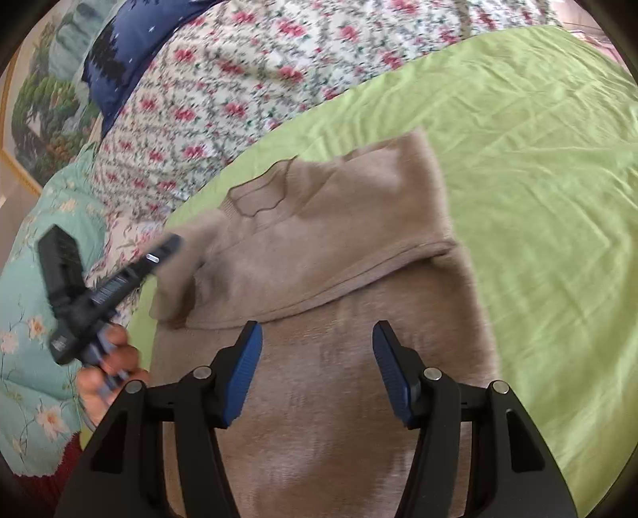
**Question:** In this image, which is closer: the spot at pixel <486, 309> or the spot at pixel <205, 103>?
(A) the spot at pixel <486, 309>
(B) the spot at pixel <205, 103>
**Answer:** (A) the spot at pixel <486, 309>

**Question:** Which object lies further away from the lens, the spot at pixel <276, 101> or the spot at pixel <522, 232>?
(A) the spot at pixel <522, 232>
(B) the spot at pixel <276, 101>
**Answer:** (B) the spot at pixel <276, 101>

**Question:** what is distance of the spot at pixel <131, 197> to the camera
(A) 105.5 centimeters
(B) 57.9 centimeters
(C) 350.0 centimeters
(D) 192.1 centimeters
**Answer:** (B) 57.9 centimeters

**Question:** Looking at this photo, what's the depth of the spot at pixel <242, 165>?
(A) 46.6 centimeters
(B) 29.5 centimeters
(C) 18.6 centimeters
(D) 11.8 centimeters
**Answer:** (A) 46.6 centimeters

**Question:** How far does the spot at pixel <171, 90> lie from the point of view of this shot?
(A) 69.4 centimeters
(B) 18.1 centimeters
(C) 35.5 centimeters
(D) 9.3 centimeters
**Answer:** (C) 35.5 centimeters

